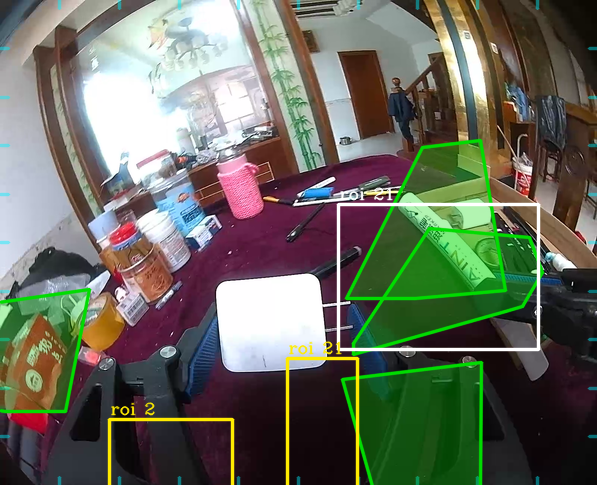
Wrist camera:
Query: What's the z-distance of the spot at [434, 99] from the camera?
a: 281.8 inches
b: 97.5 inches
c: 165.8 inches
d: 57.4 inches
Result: b
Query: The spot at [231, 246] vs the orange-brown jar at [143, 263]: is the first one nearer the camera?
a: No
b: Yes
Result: a
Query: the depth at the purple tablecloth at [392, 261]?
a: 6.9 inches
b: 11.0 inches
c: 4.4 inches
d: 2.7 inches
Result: b
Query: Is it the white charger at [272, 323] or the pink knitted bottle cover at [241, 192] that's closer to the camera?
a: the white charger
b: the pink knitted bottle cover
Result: a
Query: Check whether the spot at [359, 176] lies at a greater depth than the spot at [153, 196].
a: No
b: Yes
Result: b
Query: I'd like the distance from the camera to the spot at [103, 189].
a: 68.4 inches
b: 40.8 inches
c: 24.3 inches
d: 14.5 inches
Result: b
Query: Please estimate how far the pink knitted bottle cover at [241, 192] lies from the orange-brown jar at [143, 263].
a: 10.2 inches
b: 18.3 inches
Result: a
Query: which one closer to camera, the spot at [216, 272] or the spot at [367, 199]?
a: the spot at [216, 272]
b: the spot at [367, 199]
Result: a
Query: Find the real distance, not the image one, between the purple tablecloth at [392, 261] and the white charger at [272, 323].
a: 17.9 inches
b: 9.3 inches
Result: b
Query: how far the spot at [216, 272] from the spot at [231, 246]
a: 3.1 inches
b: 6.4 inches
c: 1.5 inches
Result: a
